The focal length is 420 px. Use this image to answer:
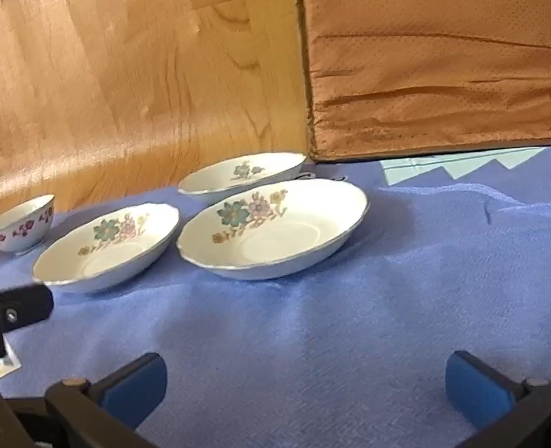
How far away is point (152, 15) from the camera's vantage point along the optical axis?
17.72 inches

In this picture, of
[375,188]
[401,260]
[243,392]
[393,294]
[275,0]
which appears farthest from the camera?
[275,0]

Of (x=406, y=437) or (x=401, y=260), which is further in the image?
(x=401, y=260)

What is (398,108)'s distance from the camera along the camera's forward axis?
0.444m

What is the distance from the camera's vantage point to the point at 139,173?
50.6cm

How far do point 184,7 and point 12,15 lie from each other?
256 millimetres

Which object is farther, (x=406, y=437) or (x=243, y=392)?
(x=243, y=392)

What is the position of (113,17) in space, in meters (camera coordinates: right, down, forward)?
(-0.199, -0.252, 0.453)

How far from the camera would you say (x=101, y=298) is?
0.258 meters

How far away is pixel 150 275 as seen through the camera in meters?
0.269

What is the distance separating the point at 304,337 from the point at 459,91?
366 mm

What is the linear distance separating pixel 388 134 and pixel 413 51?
0.100m

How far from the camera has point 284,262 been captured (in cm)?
21.5

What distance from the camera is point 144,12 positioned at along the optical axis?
1.473ft

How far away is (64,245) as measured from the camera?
0.319 metres

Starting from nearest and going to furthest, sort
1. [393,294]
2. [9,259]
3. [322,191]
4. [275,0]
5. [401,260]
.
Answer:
[393,294] < [401,260] < [322,191] < [9,259] < [275,0]

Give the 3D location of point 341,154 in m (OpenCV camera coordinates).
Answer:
(0.065, -0.069, 0.417)

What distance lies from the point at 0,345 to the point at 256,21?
0.429 metres

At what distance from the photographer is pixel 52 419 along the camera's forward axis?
2.96 inches

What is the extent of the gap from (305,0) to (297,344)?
37.8cm

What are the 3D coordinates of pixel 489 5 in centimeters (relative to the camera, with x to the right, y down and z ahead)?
(22.7, -24.4, 38.2)

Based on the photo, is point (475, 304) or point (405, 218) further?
point (405, 218)

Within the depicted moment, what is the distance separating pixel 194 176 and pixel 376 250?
231 mm
